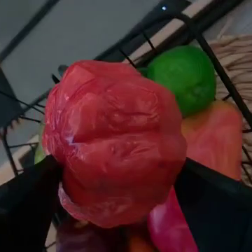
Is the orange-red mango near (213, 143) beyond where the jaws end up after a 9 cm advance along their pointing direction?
no
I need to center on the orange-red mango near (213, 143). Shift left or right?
right
